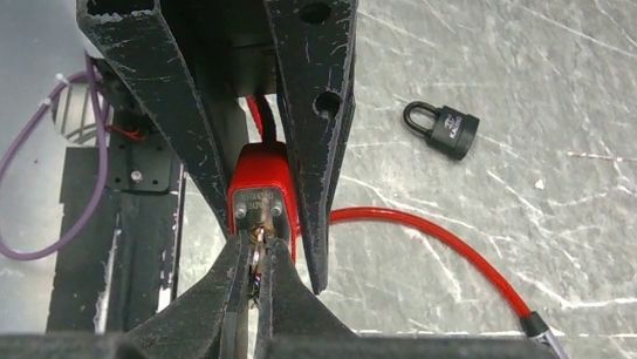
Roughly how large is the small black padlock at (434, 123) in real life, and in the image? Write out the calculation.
Real span ≈ 9.0 cm
Endpoints: (404, 110), (472, 141)
Apparent span = sqrt((472 - 404)^2 + (141 - 110)^2) = 75 px
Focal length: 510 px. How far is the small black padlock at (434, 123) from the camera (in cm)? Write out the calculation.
Distance from the camera = focal length * real span / apparent span = 510 * 9.0 / 75 = 61.2 cm
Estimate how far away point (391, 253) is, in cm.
57.4
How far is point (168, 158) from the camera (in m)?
0.57
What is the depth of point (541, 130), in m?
0.66
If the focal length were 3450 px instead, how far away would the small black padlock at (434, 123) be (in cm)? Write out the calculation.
Distance from the camera = focal length * real span / apparent span = 3450 * 9.0 / 75 = 414.0 cm
